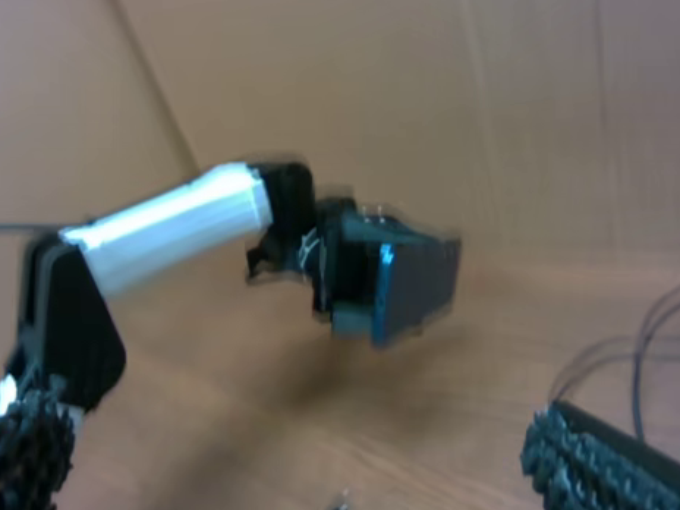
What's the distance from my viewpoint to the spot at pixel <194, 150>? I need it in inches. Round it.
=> 41 inches
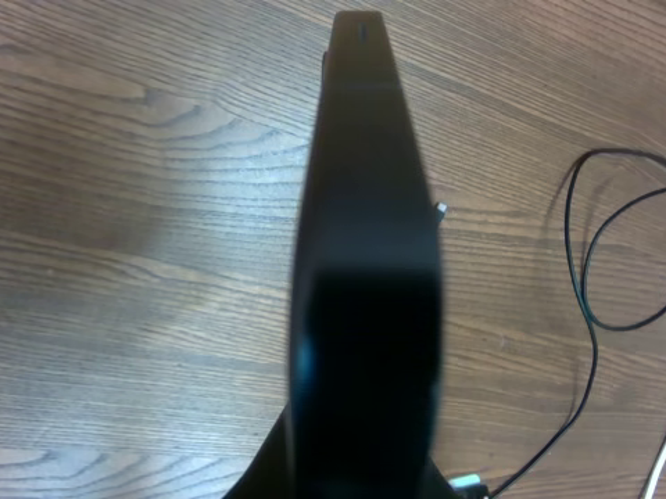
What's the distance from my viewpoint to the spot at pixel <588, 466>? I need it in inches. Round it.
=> 22 inches
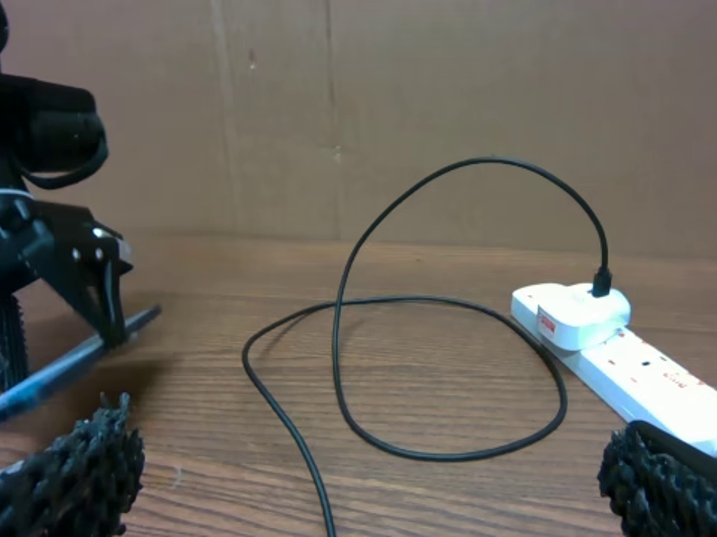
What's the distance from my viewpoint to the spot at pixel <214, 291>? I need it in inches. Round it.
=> 21 inches
